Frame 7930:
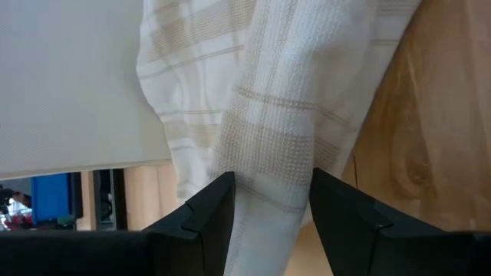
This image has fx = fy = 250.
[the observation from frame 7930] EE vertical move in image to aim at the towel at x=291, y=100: up
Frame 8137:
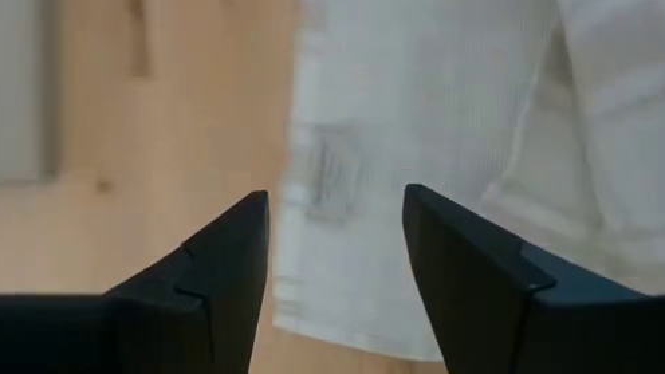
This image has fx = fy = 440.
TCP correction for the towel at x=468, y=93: 67 mm to the right, 7 mm up
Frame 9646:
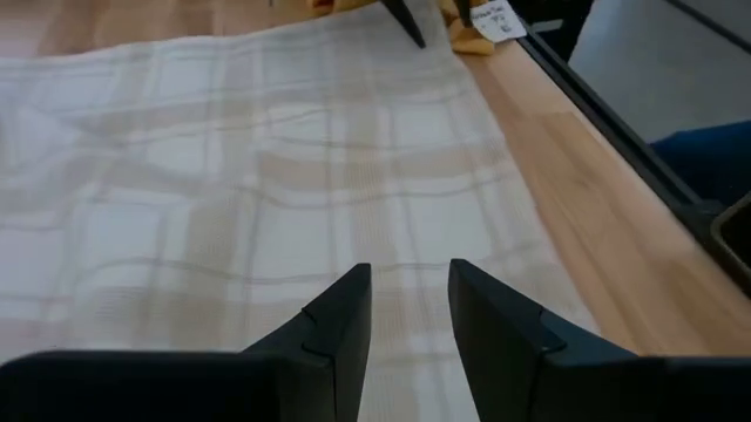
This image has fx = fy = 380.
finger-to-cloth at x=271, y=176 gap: 136 mm
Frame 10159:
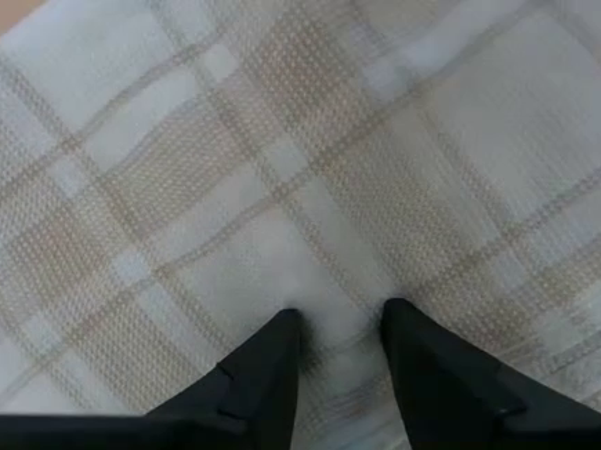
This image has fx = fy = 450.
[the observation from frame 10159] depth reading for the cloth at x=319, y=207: 103 mm
